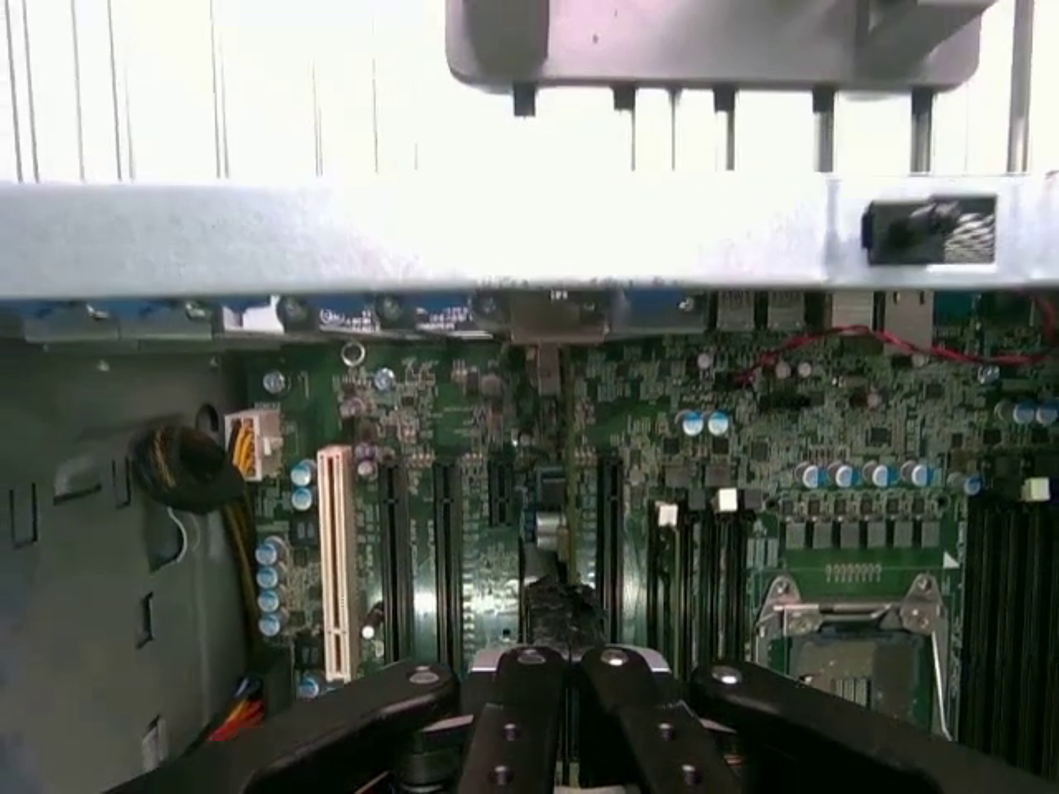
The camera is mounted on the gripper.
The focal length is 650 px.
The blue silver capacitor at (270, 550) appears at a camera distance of 9.5 inches.
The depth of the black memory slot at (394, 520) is 9.7 inches.
